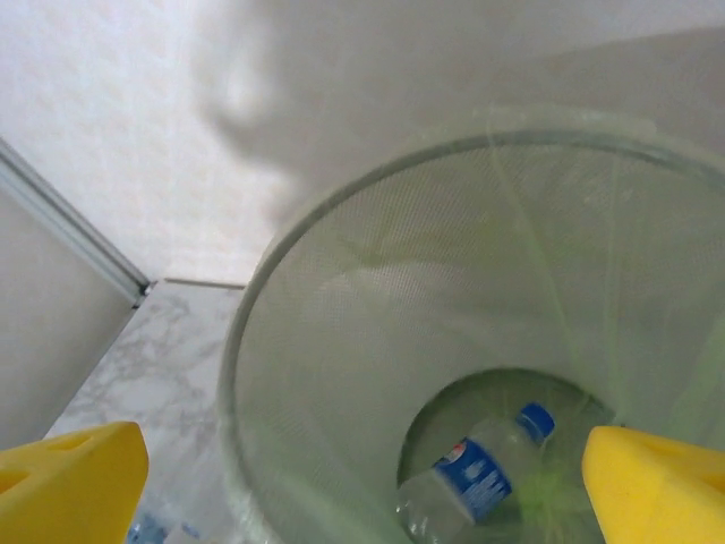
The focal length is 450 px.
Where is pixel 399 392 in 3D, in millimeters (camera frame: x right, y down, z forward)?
(34, 106, 405)

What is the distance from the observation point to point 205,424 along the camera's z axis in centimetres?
56.2

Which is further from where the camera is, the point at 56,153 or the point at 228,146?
the point at 56,153

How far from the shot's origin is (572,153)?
26.0cm

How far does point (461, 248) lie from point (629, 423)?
200 mm

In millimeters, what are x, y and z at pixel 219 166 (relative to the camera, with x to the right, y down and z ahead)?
(-157, -121, 490)

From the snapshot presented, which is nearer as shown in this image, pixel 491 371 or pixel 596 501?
pixel 596 501

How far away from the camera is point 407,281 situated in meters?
0.348

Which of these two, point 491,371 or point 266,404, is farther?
point 491,371

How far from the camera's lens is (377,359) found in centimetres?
36.0

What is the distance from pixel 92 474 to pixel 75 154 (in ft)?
2.052

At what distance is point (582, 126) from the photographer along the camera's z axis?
9.86 inches

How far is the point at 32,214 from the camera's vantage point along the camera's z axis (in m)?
0.683

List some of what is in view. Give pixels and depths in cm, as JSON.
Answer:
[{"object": "bin", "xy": [317, 340], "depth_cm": 29.8}]

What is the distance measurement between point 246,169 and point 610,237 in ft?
1.172

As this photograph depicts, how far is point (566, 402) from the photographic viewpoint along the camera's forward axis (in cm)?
41.5

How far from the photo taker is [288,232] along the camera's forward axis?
0.281 m

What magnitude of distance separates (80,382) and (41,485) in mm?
782
